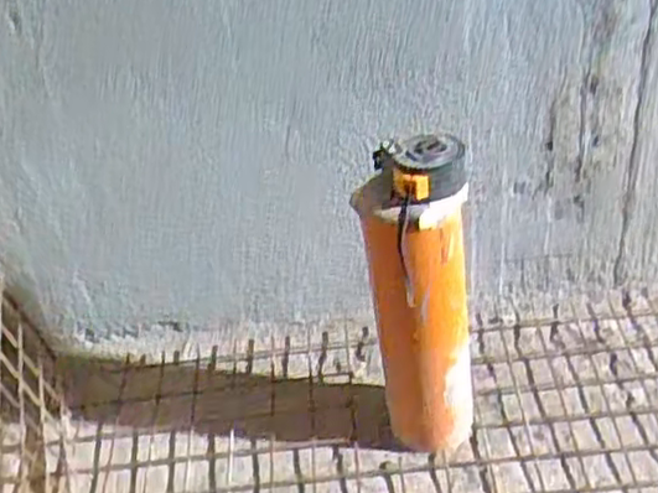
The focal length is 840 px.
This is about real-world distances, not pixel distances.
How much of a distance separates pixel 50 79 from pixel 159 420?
1.523ft

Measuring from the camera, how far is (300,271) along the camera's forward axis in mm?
1211

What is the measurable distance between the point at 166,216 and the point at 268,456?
0.359 meters

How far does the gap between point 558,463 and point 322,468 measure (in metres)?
0.285

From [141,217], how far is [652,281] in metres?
0.723

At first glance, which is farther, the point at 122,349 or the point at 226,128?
the point at 122,349

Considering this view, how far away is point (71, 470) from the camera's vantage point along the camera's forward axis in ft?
3.522

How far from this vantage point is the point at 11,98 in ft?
3.391

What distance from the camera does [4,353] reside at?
1.004 m

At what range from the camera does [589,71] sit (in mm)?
1008

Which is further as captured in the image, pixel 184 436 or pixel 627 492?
pixel 184 436

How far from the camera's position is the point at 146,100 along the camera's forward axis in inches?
42.58

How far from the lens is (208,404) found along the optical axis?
1.141 meters

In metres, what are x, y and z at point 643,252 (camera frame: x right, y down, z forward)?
(0.437, 0.008, 1.175)

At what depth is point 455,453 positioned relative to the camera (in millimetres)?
1035

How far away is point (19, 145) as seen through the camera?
107.6 centimetres

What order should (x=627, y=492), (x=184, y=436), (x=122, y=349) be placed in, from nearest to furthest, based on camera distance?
(x=627, y=492) → (x=184, y=436) → (x=122, y=349)

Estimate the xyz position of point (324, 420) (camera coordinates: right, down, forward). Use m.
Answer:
(-0.007, 0.228, 1.108)

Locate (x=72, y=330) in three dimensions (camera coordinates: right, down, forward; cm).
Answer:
(-36.6, 11.9, 120.3)

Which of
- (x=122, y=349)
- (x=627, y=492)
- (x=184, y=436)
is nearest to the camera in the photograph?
(x=627, y=492)

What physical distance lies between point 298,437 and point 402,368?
0.223 meters

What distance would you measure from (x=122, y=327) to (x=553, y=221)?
2.049ft

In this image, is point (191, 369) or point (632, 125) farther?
point (191, 369)
